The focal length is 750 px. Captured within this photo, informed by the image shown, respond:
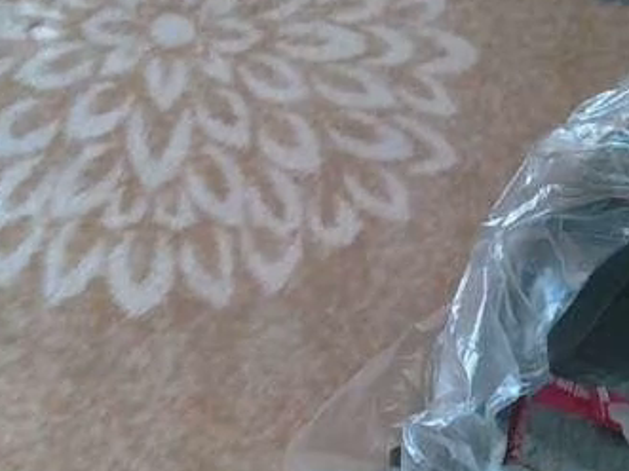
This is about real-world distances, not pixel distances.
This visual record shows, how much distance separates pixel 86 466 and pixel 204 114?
25.0cm

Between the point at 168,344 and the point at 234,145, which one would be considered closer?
the point at 168,344

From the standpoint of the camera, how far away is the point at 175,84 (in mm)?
559

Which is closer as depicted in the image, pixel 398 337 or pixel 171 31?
pixel 398 337

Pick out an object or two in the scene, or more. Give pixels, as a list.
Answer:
- small red-and-white scrap (588, 407)
- clear plastic bag (588, 257)

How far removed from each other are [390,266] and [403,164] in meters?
0.082

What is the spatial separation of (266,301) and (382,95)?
185 mm

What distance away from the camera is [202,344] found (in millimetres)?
474

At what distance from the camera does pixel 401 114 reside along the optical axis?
1.835 feet

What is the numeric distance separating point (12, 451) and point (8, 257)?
123mm

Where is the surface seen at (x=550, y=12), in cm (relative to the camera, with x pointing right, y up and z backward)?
(19.6, 18.5, -61.5)

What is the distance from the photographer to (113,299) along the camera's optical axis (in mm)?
485

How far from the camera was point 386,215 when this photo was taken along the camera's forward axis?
0.521 m

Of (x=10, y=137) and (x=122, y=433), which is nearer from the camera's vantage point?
(x=122, y=433)

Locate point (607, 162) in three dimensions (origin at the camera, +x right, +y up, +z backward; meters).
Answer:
(0.066, 0.017, -0.163)

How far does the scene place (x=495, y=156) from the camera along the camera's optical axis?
1.798 feet

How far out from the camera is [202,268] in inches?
19.55

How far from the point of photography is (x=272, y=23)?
58.8 cm
